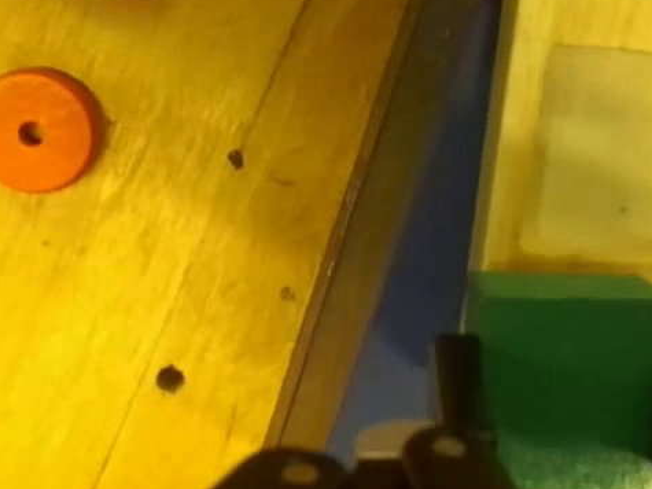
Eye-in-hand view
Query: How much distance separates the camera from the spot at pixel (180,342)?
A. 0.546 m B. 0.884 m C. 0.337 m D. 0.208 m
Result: C.
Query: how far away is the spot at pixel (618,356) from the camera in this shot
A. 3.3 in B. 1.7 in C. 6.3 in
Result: C.
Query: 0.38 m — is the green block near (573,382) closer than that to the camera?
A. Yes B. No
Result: A.
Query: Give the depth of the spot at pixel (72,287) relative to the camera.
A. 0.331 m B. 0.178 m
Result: A.
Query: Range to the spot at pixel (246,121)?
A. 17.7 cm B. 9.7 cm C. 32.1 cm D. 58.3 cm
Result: C.
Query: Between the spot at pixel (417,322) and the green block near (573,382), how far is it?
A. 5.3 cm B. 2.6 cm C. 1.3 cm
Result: A.
